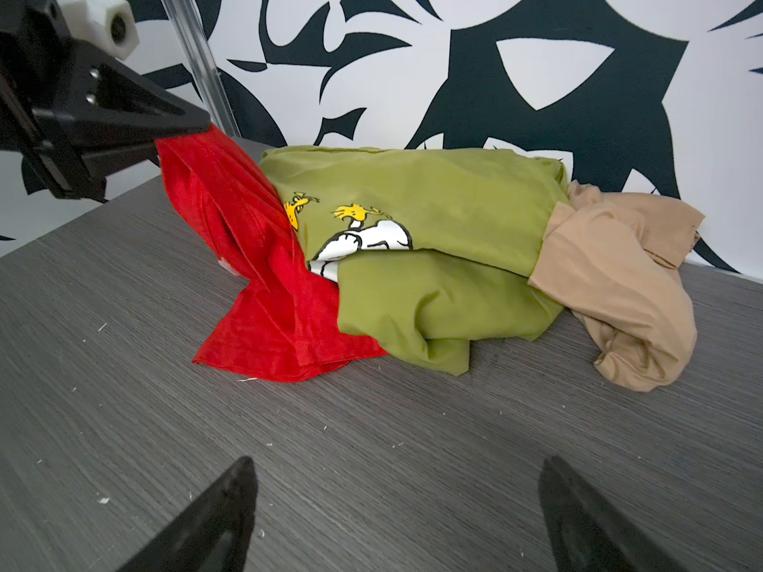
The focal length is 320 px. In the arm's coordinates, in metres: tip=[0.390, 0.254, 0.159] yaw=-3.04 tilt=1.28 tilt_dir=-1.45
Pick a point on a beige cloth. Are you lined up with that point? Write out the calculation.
Beige cloth: pixel (617, 239)
Spot straight below the gripper: (416, 561)
Error right in the picture ≈ 0.184 m
Error up in the picture ≈ 0.192 m
Picture right, in the arm's axes = (cos(yaw), sin(yaw)) = (cos(-3.04), sin(-3.04)) = (-0.995, -0.101)
Picture up, in the arm's axes = (-sin(yaw), cos(yaw)) = (0.101, -0.995)
Move = error right × picture right + error up × picture up = 0.184 × (-0.995, -0.101) + 0.192 × (0.101, -0.995) = (-0.164, -0.210) m
New position = tip + move = (0.390, 0.254) + (-0.164, -0.210) = (0.226, 0.044) m
Distance to move = √((-0.164)² + (-0.210)²) = 0.266 m
Lined up (within 0.02 m)? 0.266 ≥ 0.02, so no
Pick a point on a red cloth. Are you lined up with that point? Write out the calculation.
Red cloth: pixel (276, 338)
Spot straight below the gripper: (416, 561)
Error right in the picture ≈ -0.126 m
Error up in the picture ≈ 0.157 m
Picture right, in the arm's axes = (cos(yaw), sin(yaw)) = (cos(-3.04), sin(-3.04)) = (-0.995, -0.101)
Picture up, in the arm's axes = (-sin(yaw), cos(yaw)) = (0.101, -0.995)
Move = error right × picture right + error up × picture up = -0.126 × (-0.995, -0.101) + 0.157 × (0.101, -0.995) = (0.141, -0.143) m
New position = tip + move = (0.390, 0.254) + (0.141, -0.143) = (0.531, 0.111) m
Distance to move = √(0.141² + (-0.143)²) = 0.201 m
Lined up (within 0.02 m)? 0.201 ≥ 0.02, so no
